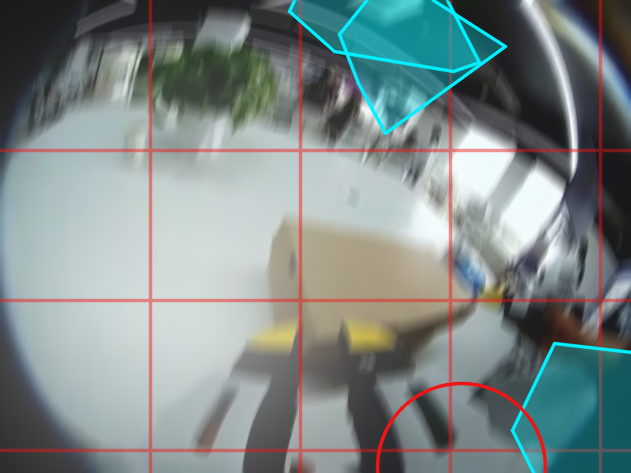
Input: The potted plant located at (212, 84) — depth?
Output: I'd estimate 302 mm.
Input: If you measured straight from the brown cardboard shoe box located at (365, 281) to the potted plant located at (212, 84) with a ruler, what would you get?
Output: Around 461 mm.
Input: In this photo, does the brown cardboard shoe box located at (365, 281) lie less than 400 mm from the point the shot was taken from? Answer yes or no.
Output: Yes.
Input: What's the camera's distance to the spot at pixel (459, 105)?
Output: Roughly 3938 mm from the viewpoint.
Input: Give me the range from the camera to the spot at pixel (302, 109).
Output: Roughly 2485 mm from the viewpoint.
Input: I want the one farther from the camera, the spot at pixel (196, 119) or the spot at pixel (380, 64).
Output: The spot at pixel (380, 64) is more distant.
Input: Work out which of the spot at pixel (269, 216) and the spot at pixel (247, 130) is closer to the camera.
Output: Going with the spot at pixel (269, 216).
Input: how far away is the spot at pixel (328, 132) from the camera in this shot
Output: It's roughly 2690 mm from the lens.
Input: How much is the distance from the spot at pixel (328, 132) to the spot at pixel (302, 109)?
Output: roughly 502 mm
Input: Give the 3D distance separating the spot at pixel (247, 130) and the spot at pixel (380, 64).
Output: 5748 mm
